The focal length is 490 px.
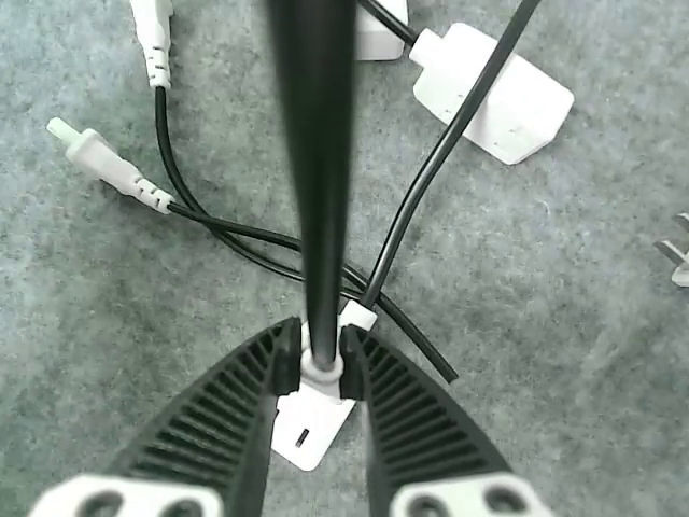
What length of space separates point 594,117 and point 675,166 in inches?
1.38

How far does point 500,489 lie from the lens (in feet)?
0.249

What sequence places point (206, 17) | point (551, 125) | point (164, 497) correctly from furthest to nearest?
point (206, 17) > point (551, 125) > point (164, 497)

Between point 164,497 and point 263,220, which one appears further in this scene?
point 263,220

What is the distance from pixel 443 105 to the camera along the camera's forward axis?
0.586 feet

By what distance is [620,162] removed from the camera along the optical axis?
189 millimetres

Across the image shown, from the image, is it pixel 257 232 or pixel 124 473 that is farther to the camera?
pixel 257 232

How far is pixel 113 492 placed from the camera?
0.241 ft

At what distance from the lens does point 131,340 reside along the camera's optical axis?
0.199m

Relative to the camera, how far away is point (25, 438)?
197mm

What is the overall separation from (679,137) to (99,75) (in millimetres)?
243

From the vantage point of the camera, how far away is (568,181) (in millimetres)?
190

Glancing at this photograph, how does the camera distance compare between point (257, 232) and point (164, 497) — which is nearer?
point (164, 497)

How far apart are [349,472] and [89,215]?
0.150 metres

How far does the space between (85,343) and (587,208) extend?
0.676 feet

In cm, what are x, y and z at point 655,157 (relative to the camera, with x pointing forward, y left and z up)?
(18.8, -12.1, 3.7)

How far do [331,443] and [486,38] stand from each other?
155 mm

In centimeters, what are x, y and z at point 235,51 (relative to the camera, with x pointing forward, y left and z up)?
(21.9, 4.6, 9.0)

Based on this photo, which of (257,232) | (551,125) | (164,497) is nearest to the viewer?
(164,497)

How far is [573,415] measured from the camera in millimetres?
181

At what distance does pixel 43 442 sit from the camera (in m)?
0.197

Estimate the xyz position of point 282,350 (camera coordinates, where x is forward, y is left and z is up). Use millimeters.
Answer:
(113, 13, -23)
